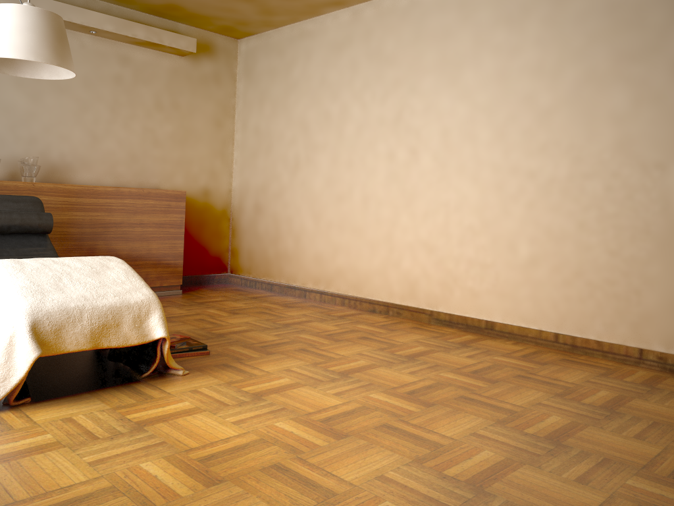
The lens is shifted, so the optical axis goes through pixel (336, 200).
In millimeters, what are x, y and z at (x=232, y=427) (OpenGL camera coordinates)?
(-373, -809, -2077)

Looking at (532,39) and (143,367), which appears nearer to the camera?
(143,367)

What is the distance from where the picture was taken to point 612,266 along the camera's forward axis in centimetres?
330

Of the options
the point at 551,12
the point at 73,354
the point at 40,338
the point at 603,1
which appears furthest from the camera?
the point at 551,12

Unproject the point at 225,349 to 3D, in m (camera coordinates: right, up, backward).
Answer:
(-0.61, -0.81, -3.19)

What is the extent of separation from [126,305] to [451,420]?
1427 mm

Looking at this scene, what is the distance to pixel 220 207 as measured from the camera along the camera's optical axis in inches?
229

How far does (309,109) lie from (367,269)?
1.53 metres

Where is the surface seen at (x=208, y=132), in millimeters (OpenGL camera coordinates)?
(-1261, 664, -5695)

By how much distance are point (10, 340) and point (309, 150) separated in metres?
3.24

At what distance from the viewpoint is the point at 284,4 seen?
483 centimetres

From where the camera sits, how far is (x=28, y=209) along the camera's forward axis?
3.58 metres

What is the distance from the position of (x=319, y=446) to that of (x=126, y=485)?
2.03ft

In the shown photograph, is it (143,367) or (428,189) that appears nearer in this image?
(143,367)

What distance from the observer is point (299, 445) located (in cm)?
194

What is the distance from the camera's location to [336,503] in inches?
61.9

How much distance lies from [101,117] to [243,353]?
282 cm

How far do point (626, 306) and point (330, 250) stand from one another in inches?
92.5

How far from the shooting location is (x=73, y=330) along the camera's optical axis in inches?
90.9

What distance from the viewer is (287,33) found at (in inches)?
212

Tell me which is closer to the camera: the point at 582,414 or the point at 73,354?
the point at 582,414

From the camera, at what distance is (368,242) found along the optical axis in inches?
181

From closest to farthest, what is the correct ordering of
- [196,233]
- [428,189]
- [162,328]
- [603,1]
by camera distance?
[162,328] < [603,1] < [428,189] < [196,233]
